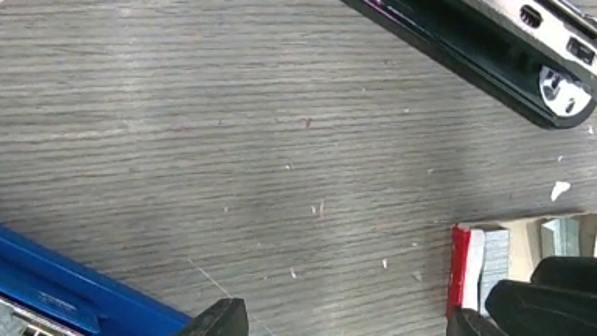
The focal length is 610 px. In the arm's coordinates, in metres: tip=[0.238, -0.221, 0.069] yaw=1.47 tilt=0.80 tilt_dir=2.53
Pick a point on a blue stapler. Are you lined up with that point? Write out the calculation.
Blue stapler: pixel (27, 311)
Going straight down, the gripper lands at: (267, 264)
Offset right in the image ≈ -0.069 m
Offset up in the image ≈ 0.001 m
Image right, in the arm's axes = (cos(yaw), sin(yaw)) = (cos(1.47), sin(1.47)) = (0.101, 0.995)
Image up, in the arm's axes = (-sin(yaw), cos(yaw)) = (-0.995, 0.101)
Move = offset right × image right + offset up × image up = -0.069 × (0.101, 0.995) + 0.001 × (-0.995, 0.101) = (-0.008, -0.069) m
New position = tip + move = (0.238, -0.221) + (-0.008, -0.069) = (0.230, -0.290) m
Distance to move = √((-0.008)² + (-0.069)²) = 0.069 m
Lined up (within 0.02 m)? 0.069 ≥ 0.02, so no
